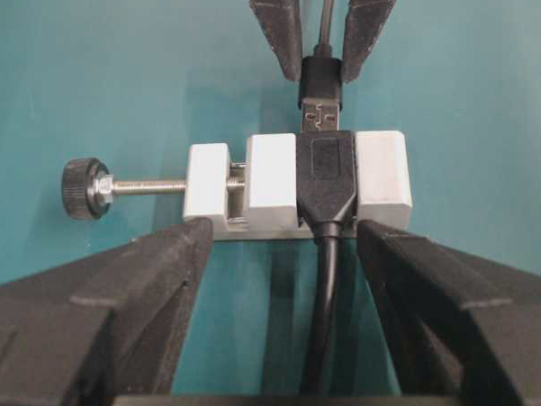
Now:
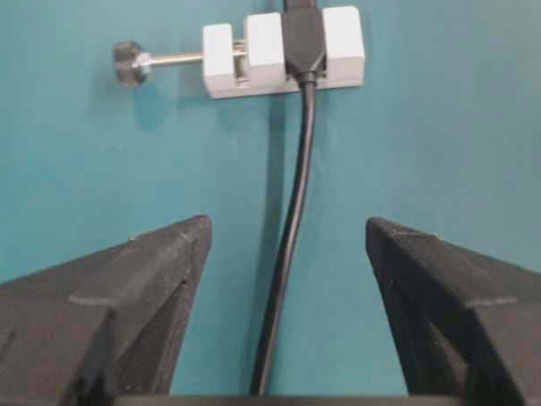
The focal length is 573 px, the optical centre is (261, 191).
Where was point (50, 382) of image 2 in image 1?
on the gripper
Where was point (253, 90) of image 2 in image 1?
[252, 234]
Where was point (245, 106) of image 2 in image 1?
[240, 255]
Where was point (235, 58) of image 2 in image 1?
[229, 191]
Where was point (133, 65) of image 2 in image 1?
[90, 192]
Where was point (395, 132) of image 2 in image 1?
hidden
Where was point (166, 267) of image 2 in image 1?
on the gripper
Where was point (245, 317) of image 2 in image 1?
out of view
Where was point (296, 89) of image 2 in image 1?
[312, 237]
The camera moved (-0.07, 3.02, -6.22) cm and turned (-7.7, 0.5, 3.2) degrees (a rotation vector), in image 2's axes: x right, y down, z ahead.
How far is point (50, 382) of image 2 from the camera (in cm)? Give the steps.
Same point in image 1: it moves with the camera, so can't triangulate
Estimated depth ≈ 8.8 cm
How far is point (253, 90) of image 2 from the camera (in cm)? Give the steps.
Same point in image 1: (252, 234)
Lens distortion: small
With the camera's turn undone = (252, 234) rotated by (7.7, -0.5, -3.2) degrees = (247, 157)
Shift in y = 157 - 90 = 67 px
Pixels from centre = 157 - 191 = -34 px
Depth = (focal length · move down - pixels from centre · move ahead) / shift = (573 · 3.02 - (-34) · (-6.22)) / 67 = (1730.46 - 211.48) / 67 = 1518.98 / 67 = 22.7 cm
